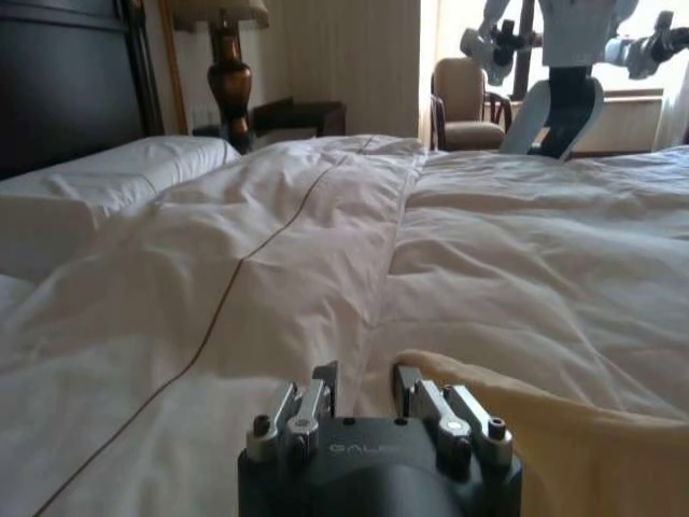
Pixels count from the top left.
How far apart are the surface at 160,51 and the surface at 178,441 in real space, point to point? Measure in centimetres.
167.3 cm
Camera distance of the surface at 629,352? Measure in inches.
15.2 in
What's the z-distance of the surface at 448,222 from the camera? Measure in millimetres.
691 mm
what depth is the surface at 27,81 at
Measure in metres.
1.001 m
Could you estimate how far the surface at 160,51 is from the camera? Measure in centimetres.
153.8 cm
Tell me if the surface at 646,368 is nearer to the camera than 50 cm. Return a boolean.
true
